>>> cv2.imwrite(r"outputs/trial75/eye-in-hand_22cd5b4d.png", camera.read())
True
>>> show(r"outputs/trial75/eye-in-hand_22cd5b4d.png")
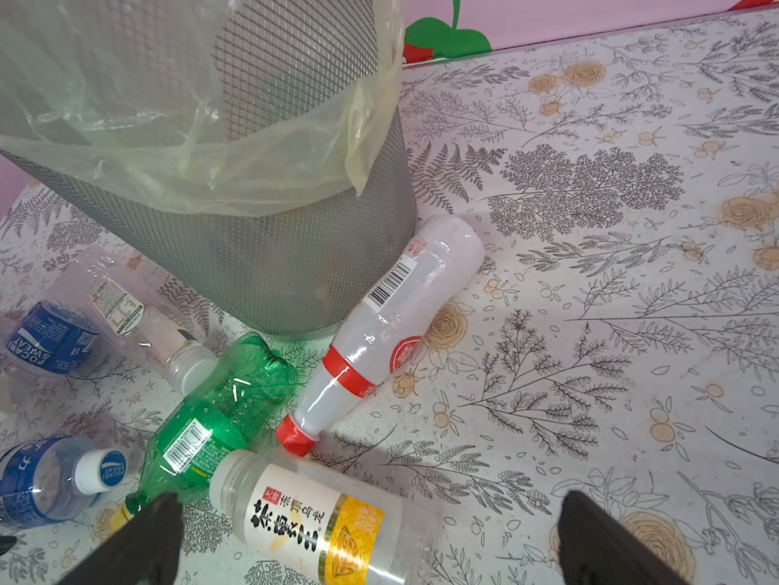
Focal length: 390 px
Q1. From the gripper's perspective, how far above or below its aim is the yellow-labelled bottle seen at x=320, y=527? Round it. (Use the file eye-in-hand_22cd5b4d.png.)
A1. A correction of 0.13 metres down.

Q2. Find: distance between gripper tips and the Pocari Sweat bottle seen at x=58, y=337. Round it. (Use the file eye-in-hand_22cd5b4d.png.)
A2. About 0.42 metres from the Pocari Sweat bottle seen at x=58, y=337.

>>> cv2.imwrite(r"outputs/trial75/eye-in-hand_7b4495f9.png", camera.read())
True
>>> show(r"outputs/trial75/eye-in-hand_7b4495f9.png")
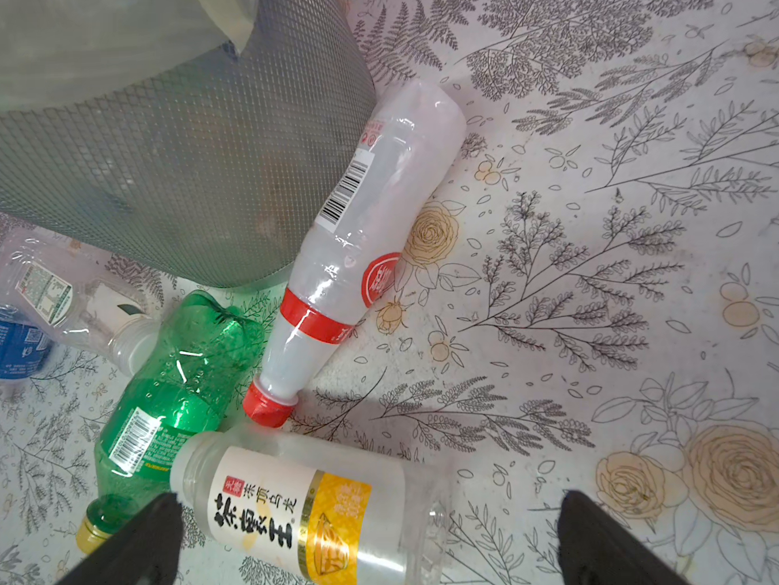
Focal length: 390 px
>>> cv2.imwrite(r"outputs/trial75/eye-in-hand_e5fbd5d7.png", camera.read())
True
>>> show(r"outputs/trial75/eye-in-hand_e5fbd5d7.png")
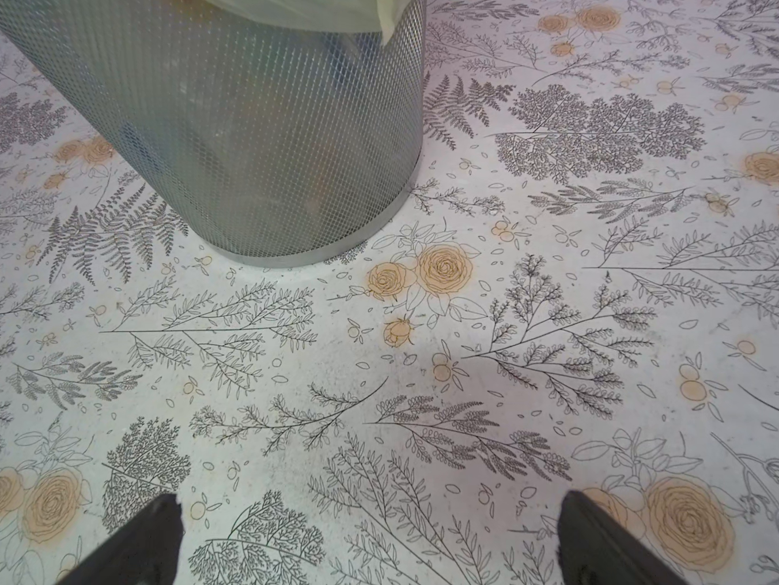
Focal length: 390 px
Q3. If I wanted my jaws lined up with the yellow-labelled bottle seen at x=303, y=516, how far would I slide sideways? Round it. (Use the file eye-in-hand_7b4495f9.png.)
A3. 0.03 metres to the left.

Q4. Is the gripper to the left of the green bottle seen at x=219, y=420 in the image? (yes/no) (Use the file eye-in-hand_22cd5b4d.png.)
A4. no

